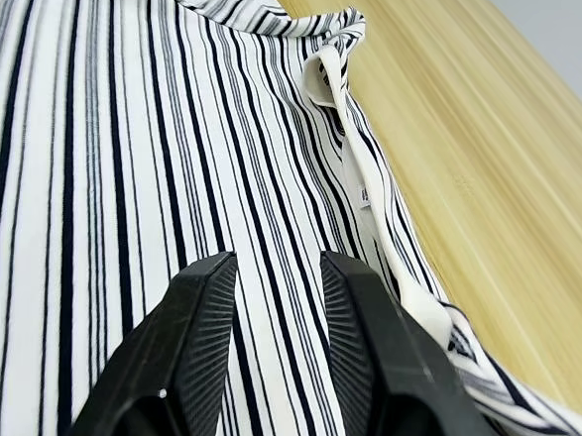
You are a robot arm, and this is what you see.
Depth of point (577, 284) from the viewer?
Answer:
About 25.1cm from the camera.
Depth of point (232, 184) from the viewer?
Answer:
About 18.1cm from the camera.
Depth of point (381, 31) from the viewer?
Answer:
About 37.4cm from the camera.
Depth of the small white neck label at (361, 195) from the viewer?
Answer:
About 19.0cm from the camera.
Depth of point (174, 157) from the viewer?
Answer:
About 17.5cm from the camera.
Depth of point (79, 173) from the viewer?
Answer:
About 14.4cm from the camera.
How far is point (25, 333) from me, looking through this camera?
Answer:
Somewhere near 10.1cm.
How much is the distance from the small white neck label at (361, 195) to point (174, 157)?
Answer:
Around 11.4cm.
